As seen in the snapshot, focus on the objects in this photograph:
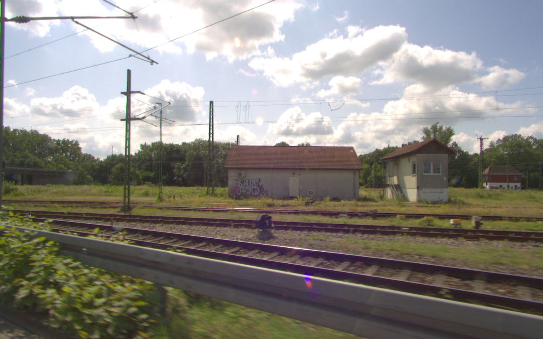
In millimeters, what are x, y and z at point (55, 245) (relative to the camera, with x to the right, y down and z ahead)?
(-2776, 946, 4160)

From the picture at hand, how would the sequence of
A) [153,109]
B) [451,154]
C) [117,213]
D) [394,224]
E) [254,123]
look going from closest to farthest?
[394,224], [117,213], [254,123], [153,109], [451,154]

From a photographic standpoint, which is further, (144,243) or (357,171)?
(357,171)

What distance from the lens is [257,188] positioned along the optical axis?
3711 cm

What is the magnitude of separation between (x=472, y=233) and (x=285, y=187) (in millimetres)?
26108

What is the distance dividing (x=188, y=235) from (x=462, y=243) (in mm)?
8596

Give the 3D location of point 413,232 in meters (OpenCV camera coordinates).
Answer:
(5.46, 2.34, 12.14)

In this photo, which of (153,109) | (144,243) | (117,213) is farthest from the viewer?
(153,109)

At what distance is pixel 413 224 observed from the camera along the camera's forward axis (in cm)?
1404

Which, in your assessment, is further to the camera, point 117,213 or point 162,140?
point 162,140

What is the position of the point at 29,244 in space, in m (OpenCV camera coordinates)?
(-3.29, 0.99, 4.43)

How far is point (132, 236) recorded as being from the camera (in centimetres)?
1082

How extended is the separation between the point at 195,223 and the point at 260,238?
4566 mm

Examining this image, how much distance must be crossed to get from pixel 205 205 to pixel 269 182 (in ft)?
42.7

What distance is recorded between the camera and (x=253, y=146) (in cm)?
4175

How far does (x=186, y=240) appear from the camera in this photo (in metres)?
10.1

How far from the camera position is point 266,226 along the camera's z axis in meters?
10.5

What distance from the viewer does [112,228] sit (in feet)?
40.2

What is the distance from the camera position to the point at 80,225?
43.0 feet

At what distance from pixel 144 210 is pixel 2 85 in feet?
42.9

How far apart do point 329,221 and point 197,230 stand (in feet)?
20.3

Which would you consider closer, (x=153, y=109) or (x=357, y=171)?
(x=153, y=109)

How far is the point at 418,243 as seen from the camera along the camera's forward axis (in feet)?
32.7
